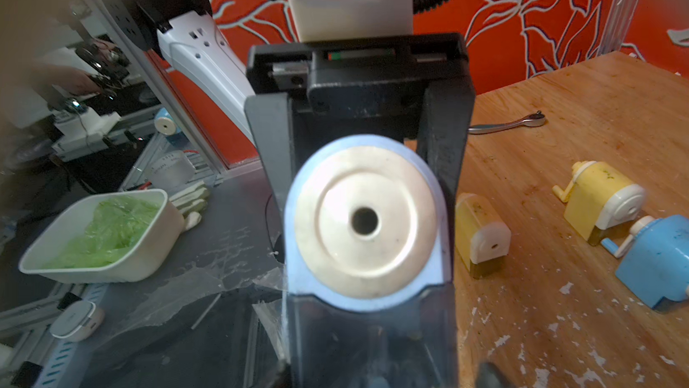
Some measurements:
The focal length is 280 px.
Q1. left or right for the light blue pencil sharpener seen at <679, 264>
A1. Right!

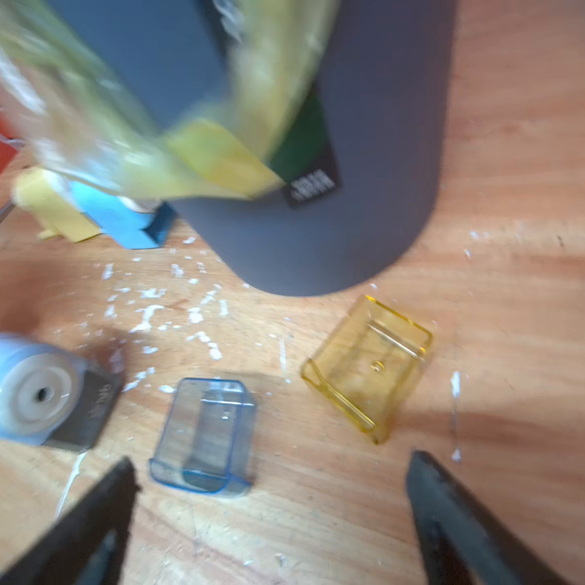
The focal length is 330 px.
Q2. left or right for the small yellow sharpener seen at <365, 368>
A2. Right!

